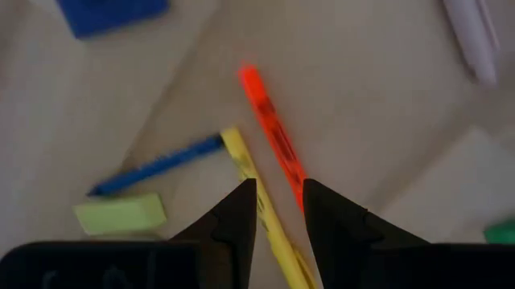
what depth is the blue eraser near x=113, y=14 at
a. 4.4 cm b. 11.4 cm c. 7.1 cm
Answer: b
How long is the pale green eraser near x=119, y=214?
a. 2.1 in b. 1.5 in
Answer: a
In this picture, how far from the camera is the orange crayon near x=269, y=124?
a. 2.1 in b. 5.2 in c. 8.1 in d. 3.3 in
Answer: b
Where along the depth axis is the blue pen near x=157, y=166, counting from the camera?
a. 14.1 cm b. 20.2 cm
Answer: a
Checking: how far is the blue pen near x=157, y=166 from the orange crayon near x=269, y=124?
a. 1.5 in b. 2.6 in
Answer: b
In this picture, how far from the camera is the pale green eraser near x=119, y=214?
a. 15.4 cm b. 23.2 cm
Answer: a
